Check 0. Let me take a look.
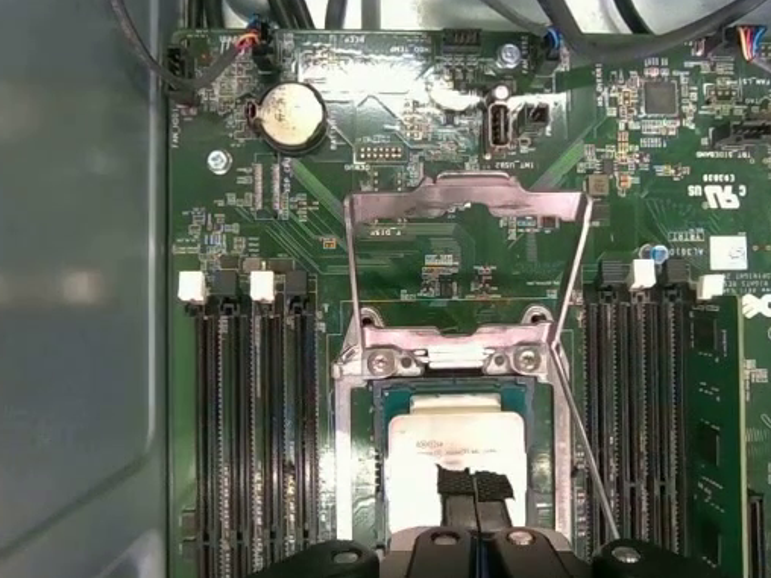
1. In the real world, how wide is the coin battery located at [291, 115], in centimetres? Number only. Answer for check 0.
2.5
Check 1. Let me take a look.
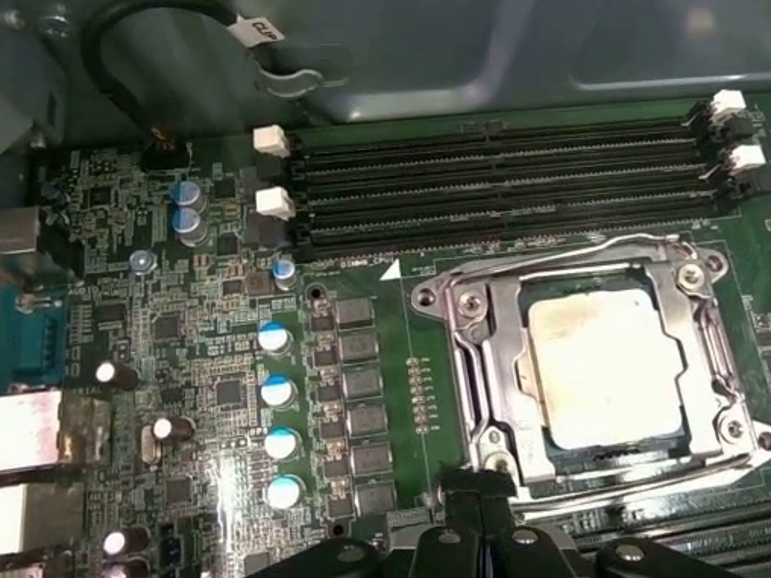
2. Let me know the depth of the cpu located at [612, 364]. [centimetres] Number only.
17.5
